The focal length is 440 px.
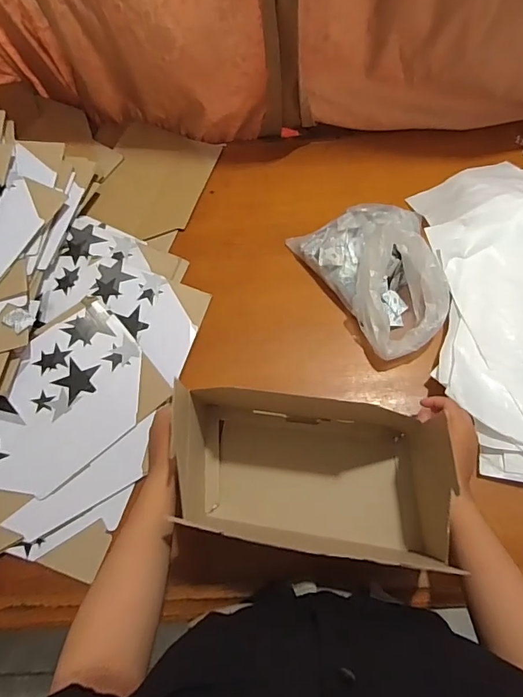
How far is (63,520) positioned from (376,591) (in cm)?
40.6

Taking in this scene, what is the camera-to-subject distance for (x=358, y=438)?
2.036 feet

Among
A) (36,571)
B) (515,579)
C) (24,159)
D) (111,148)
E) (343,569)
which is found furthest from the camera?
(111,148)

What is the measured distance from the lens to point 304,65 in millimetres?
683

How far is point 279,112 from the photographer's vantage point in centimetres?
76.1

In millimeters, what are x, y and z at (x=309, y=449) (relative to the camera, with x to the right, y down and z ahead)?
(68, 138, 630)

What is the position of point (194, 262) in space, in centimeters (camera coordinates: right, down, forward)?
(-11.4, -15.0, 74.6)

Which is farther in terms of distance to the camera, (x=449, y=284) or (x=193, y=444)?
(x=449, y=284)

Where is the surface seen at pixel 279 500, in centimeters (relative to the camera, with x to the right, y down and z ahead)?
(2.6, 20.1, 61.7)

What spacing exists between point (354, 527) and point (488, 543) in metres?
0.176

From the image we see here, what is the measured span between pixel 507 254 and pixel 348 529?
467 millimetres

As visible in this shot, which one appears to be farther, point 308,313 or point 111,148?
point 111,148

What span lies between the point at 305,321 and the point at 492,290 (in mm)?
285

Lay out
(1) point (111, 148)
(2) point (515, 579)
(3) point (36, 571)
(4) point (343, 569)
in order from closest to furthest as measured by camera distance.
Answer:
(2) point (515, 579)
(4) point (343, 569)
(3) point (36, 571)
(1) point (111, 148)

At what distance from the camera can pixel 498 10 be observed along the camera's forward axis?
54.6cm

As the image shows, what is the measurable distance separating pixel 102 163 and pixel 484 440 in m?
0.762

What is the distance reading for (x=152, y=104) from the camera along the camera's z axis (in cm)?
77.7

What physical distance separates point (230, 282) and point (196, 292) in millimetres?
58

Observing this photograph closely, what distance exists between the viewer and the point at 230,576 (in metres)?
0.544

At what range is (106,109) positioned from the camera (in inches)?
32.21

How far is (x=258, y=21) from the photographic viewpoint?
1.940 feet

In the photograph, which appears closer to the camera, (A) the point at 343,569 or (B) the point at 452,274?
(A) the point at 343,569

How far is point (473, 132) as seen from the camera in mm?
798
